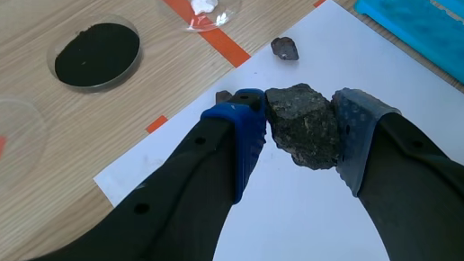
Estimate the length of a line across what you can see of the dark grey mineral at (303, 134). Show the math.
Actual size ~ 3.9 cm
Edges: (296, 85), (309, 168)
Apparent size = sqrt((309 - 296)**2 + (168 - 85)**2) = 84 px
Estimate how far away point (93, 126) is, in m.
0.313
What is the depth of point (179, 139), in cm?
30.9
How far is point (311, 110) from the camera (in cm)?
14.5
